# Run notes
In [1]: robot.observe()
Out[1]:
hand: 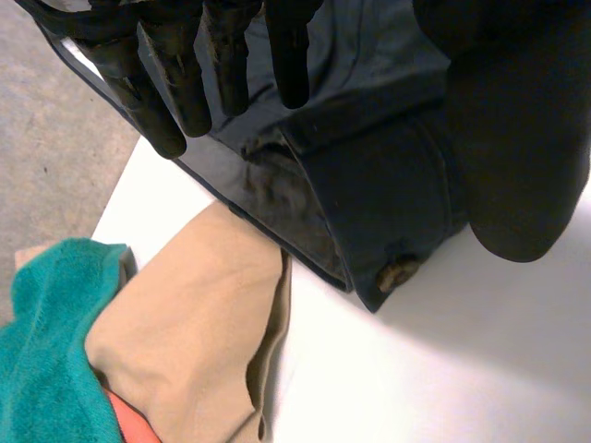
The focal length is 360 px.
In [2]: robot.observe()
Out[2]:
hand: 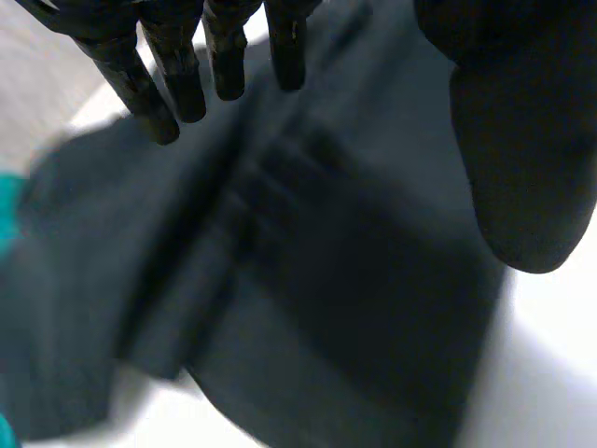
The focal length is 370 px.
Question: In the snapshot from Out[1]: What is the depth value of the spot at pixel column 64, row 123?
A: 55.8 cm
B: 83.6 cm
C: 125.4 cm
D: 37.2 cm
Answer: A

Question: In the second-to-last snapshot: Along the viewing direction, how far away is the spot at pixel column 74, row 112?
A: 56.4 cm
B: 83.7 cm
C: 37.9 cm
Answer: A

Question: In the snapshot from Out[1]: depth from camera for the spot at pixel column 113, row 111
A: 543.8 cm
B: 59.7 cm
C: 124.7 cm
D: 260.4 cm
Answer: B

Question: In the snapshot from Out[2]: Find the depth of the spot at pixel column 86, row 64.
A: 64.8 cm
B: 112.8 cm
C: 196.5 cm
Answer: A

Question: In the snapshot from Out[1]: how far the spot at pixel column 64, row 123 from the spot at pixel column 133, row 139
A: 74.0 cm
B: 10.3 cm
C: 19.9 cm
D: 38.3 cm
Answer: B

